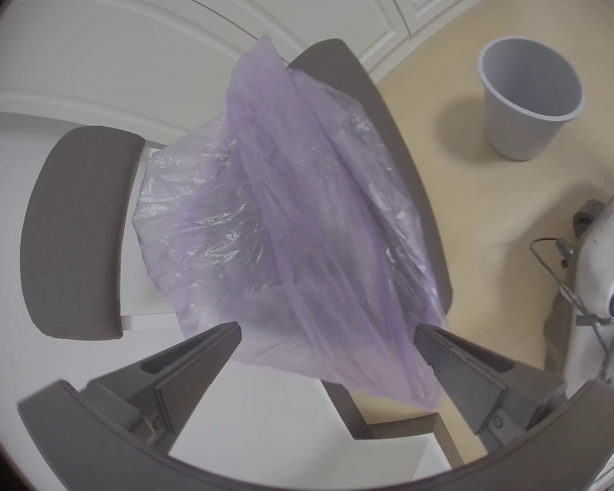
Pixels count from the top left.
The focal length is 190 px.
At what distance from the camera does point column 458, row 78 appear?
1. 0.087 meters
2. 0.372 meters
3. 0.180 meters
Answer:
2
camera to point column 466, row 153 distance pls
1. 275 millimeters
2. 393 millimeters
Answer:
2
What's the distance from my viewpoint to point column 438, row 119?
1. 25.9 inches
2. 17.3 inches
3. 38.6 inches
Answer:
2
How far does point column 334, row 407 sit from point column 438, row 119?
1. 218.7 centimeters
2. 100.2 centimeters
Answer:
2
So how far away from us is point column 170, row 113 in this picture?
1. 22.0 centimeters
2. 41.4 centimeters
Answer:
2
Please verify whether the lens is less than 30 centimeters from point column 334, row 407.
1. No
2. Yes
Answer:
1
